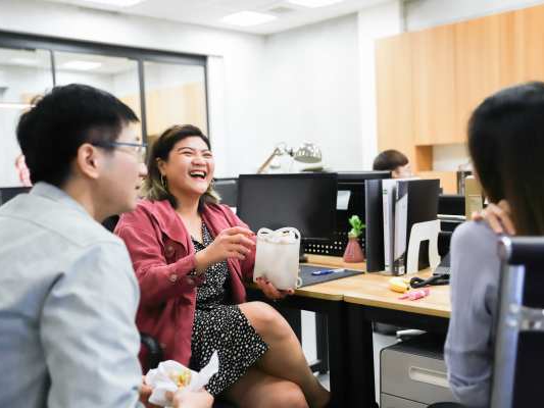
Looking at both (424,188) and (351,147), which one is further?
(351,147)

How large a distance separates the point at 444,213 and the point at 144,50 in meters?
4.65

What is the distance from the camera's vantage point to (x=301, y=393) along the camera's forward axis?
1.93m

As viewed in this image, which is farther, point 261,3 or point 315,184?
point 261,3

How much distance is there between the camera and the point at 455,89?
5495 mm

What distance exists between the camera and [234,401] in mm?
1935

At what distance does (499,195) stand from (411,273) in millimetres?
1240

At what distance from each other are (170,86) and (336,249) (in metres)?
4.68

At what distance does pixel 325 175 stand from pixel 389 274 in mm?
509

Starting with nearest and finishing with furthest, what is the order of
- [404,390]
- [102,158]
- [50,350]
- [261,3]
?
[50,350] < [102,158] < [404,390] < [261,3]

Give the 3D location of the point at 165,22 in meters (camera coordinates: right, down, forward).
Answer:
(-1.16, -1.99, 6.50)

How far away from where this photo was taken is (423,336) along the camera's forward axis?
205 cm

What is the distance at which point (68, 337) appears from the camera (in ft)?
2.84

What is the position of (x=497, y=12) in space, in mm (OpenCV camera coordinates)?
(2084, -1768, 5409)

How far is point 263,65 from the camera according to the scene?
7.55 m

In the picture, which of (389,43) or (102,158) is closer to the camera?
(102,158)

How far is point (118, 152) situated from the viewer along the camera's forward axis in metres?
1.12

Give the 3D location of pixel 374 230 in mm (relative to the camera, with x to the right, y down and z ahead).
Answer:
(397, 101, 2287)

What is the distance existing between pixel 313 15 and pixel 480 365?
6083 mm

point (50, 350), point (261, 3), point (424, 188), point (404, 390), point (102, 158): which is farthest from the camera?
point (261, 3)

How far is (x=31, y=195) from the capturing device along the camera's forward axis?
103 centimetres

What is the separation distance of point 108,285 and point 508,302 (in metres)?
0.60

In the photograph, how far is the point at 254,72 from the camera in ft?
24.5
